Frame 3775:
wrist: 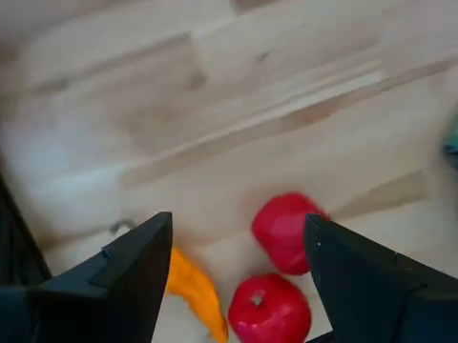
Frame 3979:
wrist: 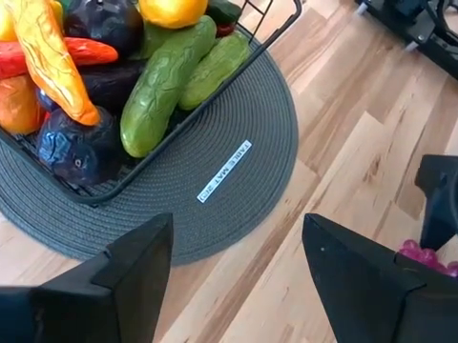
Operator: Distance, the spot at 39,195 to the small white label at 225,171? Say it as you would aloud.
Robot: nineteen centimetres
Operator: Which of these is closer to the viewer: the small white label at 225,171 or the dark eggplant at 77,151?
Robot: the dark eggplant
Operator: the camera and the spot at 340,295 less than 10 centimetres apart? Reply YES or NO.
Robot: YES
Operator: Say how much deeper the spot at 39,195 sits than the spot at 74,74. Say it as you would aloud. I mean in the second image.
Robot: seven centimetres
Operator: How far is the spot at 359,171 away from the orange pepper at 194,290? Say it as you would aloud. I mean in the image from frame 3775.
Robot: nineteen centimetres
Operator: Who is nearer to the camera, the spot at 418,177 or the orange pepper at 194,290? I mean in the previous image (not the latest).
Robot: the orange pepper at 194,290
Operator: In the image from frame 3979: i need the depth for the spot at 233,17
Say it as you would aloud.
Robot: thirty-two centimetres
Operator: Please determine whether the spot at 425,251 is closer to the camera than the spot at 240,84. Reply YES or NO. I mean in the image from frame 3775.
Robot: NO
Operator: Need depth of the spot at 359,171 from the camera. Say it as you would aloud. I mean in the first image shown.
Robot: thirty centimetres
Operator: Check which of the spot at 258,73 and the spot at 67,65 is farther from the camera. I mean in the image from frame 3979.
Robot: the spot at 258,73
